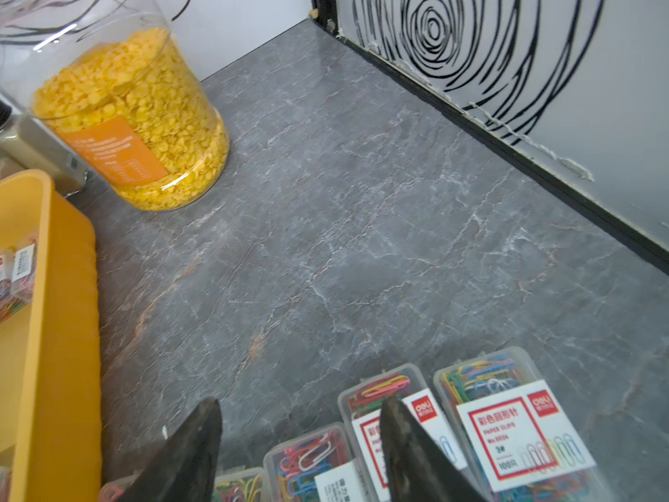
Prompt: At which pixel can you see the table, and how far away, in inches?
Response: (340, 217), 10.0 in

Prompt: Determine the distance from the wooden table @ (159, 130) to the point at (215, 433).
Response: No wooden table in this image

